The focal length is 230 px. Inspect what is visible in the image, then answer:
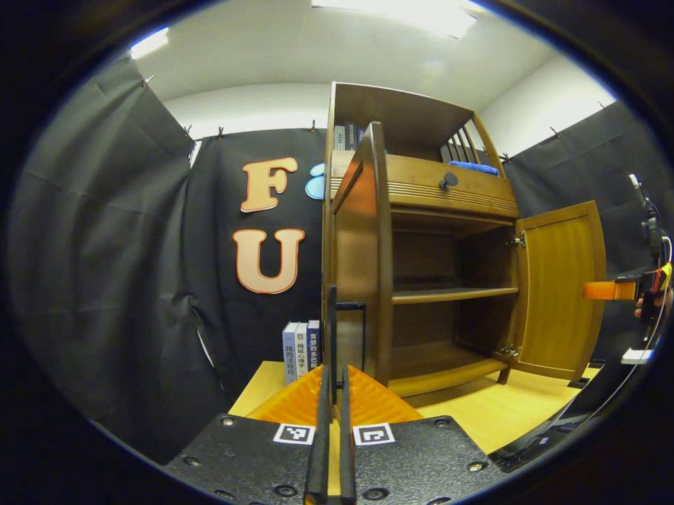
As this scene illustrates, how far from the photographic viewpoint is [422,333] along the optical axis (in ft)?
2.76

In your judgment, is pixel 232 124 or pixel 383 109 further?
pixel 232 124

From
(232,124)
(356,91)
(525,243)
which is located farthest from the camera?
(232,124)

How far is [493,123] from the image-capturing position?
4.965 feet

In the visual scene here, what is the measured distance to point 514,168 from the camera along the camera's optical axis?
1.07m

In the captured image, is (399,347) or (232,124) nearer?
(399,347)

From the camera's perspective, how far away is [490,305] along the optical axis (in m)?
0.64

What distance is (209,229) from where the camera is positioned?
37.67 inches

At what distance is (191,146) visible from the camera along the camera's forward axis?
0.95m

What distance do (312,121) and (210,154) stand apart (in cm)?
64.2

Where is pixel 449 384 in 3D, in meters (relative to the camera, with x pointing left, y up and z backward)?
(-0.322, -0.431, -0.480)

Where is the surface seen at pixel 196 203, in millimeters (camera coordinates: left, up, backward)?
(695, 275, -931)

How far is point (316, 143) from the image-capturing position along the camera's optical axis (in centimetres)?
104.5

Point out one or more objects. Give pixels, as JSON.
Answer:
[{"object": "dark bar handle", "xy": [349, 306]}]

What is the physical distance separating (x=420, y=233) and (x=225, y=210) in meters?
0.90

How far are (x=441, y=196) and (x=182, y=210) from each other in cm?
107.8

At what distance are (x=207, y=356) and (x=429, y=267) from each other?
3.649 ft

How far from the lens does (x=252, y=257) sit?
96.7 centimetres
